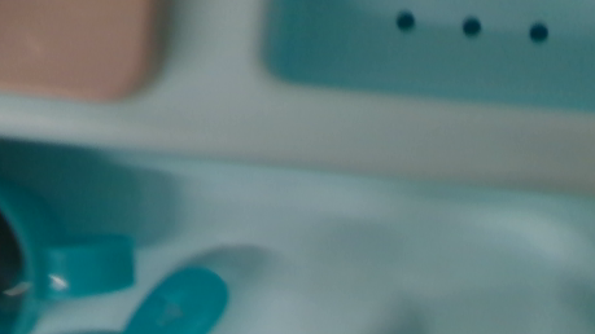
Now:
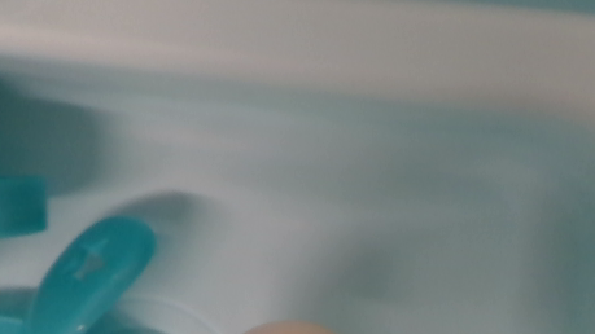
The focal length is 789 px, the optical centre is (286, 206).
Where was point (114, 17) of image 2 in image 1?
[222, 120]
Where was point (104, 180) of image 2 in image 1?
[176, 235]
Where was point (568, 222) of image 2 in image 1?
[591, 273]
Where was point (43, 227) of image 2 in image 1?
[132, 282]
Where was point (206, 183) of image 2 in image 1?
[268, 237]
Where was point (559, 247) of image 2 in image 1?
[582, 295]
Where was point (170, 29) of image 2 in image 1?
[269, 130]
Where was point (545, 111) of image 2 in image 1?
[584, 198]
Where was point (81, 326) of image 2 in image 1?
out of view
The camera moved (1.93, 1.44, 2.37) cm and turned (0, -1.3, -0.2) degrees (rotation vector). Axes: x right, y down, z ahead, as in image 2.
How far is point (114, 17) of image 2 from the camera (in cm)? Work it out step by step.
In image 1: (222, 120)
Lens distortion: small
With the camera's turn undone = (222, 120) rotated by (0, 1.3, 0.2) degrees = (240, 120)
Parallax in x = 240 - 114 = 126 px
Pixels from centre = 240 - 286 = -46 px
Depth = (focal length * move right - pixels from centre * move ahead) / parallax = (789 * 1.93 - (-46) * 2.37) / 126 = (1522.77 - (-109.02)) / 126 = 1631.79 / 126 = 13.0 cm
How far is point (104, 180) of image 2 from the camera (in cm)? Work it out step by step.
In image 1: (176, 235)
Lens distortion: small
With the camera's turn undone = (176, 235) rotated by (0, 1.3, 0.2) degrees = (194, 235)
Parallax in x = 194 - 104 = 90 px
Pixels from centre = 194 - 286 = -92 px
Depth = (focal length * move right - pixels from centre * move ahead) / parallax = (789 * 1.93 - (-92) * 2.37) / 90 = (1522.77 - (-218.04)) / 90 = 1740.81 / 90 = 19.3 cm
